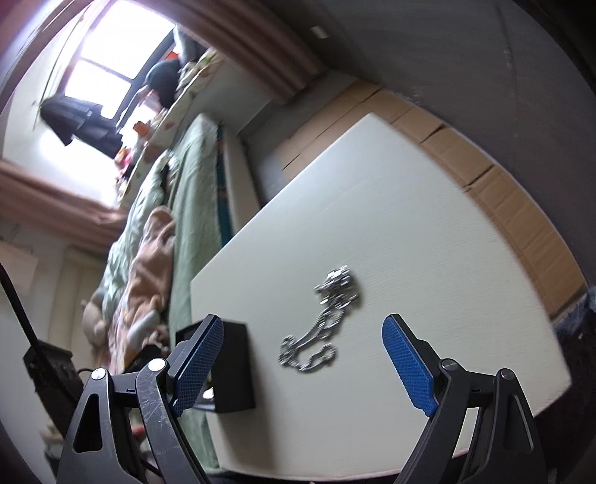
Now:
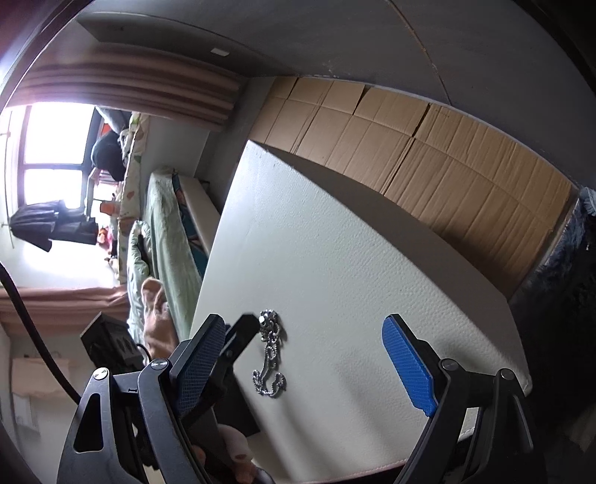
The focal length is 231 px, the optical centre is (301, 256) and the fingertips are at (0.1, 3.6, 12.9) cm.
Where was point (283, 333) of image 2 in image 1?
[356, 302]
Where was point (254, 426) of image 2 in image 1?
[250, 400]
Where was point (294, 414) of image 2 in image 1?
[326, 395]
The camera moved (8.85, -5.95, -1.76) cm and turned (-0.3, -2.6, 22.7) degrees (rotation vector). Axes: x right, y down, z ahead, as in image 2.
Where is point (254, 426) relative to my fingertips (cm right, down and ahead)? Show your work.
Same point in image 1: (250, 400)
Lens distortion: too large to triangulate
Depth by eye ≈ 25.5 cm
Right of the camera ≈ -6.7 cm
Down from the camera ≈ 23.9 cm
Offset = (right, down, depth) - fingertips = (-6.7, 23.9, 25.5) - (0.1, 3.6, 12.9) = (-6.8, 20.3, 12.6) cm
If I closed now, would that point be between the fingertips? no
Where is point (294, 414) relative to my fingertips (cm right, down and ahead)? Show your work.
Same point in image 1: (326, 395)
Lens distortion: too large to triangulate
Depth by eye ≈ 20.2 cm
Right of the camera ≈ -0.8 cm
Down from the camera ≈ 16.7 cm
Offset = (right, down, depth) - fingertips = (-0.8, 16.7, 20.2) - (0.1, 3.6, 12.9) = (-0.9, 13.1, 7.3) cm
If I closed now, would that point be between the fingertips? no
